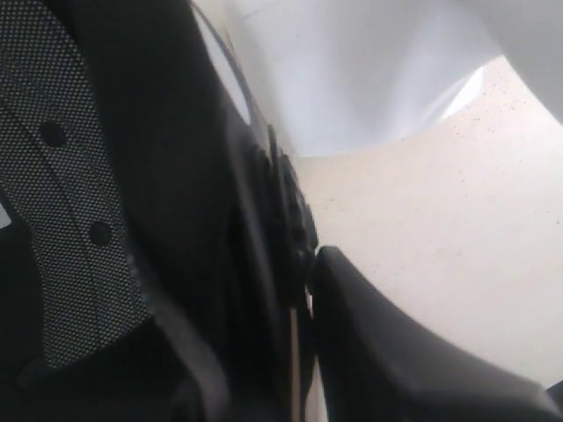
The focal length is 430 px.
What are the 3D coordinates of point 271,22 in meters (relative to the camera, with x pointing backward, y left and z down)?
(-0.299, 0.006, -0.116)

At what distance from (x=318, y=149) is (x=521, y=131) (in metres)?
0.18

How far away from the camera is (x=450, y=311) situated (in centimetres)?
32.9

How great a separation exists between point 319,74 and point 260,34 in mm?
50

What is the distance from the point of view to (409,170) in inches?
13.27

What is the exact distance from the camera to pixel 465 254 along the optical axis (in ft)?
1.12

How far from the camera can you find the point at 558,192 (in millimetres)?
371

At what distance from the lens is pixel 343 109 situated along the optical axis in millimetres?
305

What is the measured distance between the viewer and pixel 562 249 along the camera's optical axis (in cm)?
36.5

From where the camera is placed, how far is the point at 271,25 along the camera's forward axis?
0.30 metres

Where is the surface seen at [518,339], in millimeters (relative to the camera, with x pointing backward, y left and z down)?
(-342, -186, 116)

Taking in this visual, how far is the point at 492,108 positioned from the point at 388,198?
0.411 ft

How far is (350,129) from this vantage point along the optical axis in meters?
0.31

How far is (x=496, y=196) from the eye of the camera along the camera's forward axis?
0.35 m

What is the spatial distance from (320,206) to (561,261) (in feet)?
0.71

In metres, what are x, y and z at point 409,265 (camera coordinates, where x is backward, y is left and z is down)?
(-0.326, -0.097, 0.056)

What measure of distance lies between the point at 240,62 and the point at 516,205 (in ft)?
0.82

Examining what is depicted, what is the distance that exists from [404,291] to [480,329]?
70mm
